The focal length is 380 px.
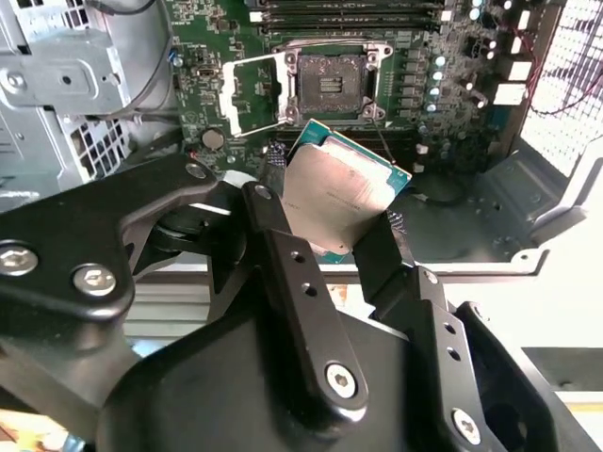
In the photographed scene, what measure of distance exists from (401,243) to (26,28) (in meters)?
0.277

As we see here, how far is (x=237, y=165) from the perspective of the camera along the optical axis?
0.386 meters

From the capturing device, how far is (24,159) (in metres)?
0.293

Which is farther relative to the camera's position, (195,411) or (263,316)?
(263,316)

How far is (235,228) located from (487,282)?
0.226 meters

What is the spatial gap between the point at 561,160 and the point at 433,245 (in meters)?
0.108

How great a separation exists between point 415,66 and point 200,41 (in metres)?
0.185

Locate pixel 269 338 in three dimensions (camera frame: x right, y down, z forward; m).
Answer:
(-0.006, 0.022, 0.072)

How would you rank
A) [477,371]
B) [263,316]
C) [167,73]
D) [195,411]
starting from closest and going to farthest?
[195,411] → [263,316] → [477,371] → [167,73]

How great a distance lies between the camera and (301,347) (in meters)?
0.065

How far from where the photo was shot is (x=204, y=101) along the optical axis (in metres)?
0.347

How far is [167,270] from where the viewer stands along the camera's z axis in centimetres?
26.9

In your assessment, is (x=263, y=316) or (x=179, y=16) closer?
(x=263, y=316)

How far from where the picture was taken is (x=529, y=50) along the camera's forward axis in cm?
29.7

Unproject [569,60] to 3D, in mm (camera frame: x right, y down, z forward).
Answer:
(188, -114, 257)

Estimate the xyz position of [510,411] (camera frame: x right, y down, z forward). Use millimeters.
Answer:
(52, 46, 91)

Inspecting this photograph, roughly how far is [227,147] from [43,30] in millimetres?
168

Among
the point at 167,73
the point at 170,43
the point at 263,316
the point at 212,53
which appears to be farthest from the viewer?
the point at 167,73

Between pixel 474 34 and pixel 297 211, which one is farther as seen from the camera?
pixel 474 34

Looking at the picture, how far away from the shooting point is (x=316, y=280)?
0.083m

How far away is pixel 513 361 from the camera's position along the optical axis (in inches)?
3.77

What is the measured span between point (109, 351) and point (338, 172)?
96 mm

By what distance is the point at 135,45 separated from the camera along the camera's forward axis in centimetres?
33.2
